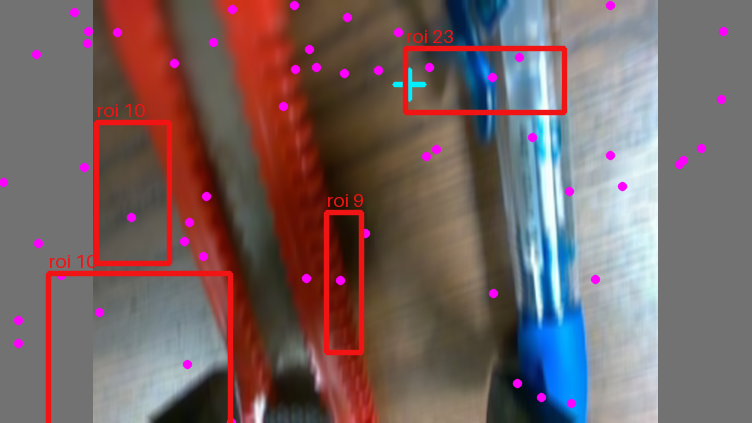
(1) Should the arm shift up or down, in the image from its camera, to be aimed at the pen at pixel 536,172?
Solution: Up.
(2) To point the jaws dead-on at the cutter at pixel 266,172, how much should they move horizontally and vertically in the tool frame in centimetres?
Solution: 1.6 cm left; 4.4 cm up.
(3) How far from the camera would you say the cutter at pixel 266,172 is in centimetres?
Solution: 7.9 cm.
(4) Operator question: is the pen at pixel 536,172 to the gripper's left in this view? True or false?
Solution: False.
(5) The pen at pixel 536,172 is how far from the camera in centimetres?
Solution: 7.5 cm.
